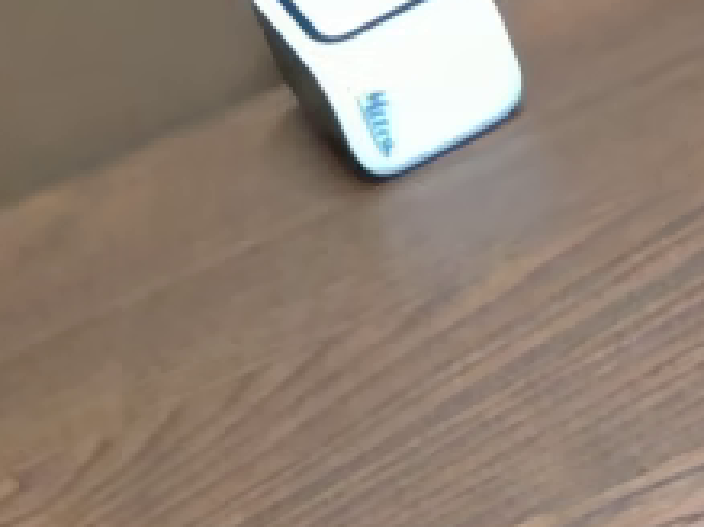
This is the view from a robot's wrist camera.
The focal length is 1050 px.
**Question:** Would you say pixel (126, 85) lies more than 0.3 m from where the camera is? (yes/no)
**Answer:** Yes

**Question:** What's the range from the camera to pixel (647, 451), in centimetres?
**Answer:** About 32.0 cm

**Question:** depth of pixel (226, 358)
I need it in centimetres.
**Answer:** About 42.2 cm

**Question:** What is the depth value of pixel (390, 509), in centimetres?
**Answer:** About 33.1 cm

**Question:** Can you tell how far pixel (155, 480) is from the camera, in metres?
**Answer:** About 0.375 m

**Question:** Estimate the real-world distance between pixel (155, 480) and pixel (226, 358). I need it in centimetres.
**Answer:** About 6.4 cm

